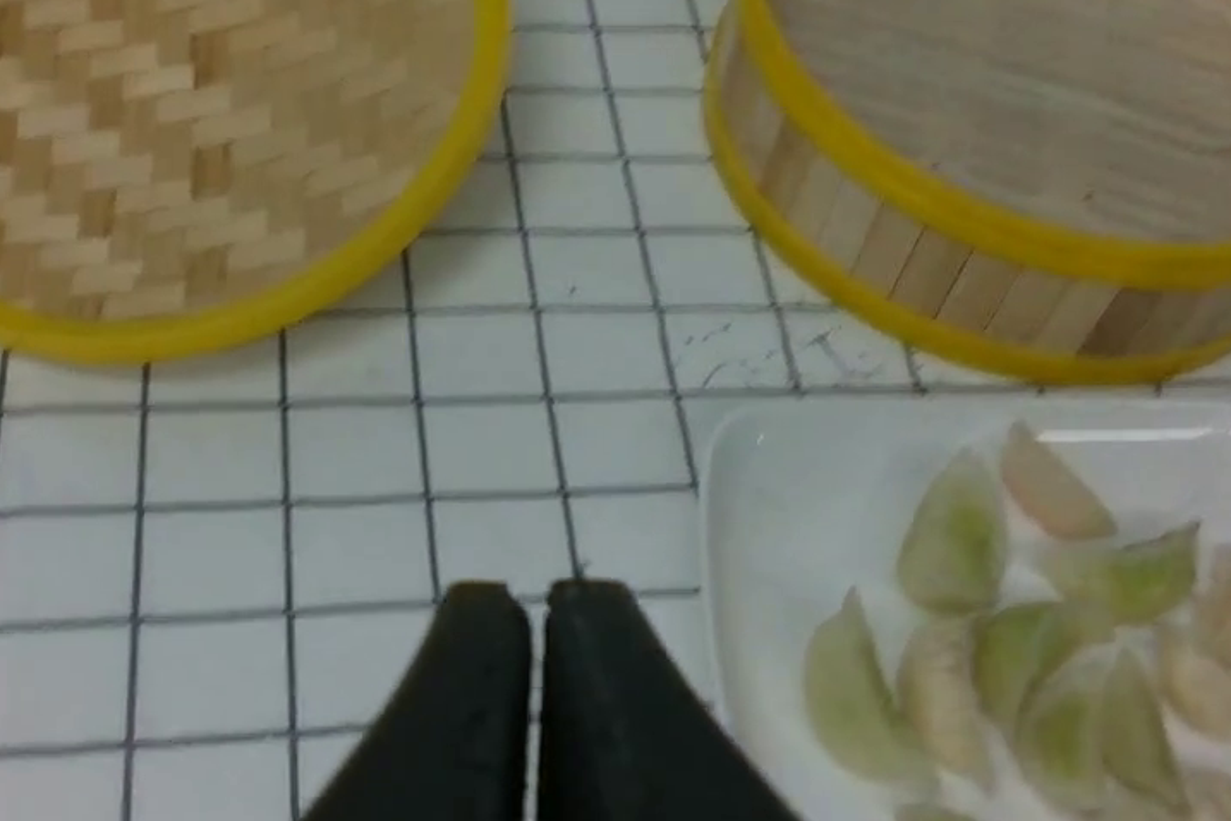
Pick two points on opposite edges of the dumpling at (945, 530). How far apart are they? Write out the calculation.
Real size ≈ 3.3 cm
Opposite edges: (912, 521), (1006, 548)
Apparent size = √((1006 - 912)² + (548 - 521)²) = 98 px
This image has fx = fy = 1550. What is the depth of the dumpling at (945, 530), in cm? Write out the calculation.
Depth = focal length × real size / apparent size = 1550 × 3.3 / 98 = 52.2 cm
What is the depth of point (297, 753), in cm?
47.0
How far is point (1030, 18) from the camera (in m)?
0.691
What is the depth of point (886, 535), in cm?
53.7
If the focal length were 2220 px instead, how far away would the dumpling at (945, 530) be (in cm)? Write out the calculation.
Depth = focal length × real size / apparent size = 2220 × 3.3 / 98 = 74.8 cm
